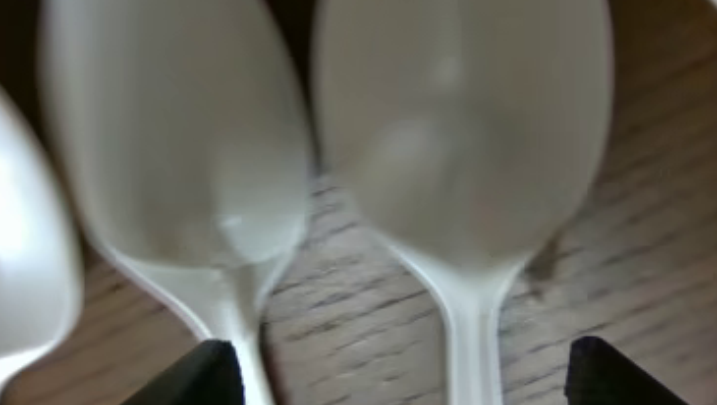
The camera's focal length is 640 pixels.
Looking through the camera, pixel (535, 22) is about 80 millimetres away.
From pixel (138, 115) to pixel (427, 219) it is 45 millimetres.
The scene depth at pixel (242, 164) is 98 millimetres.
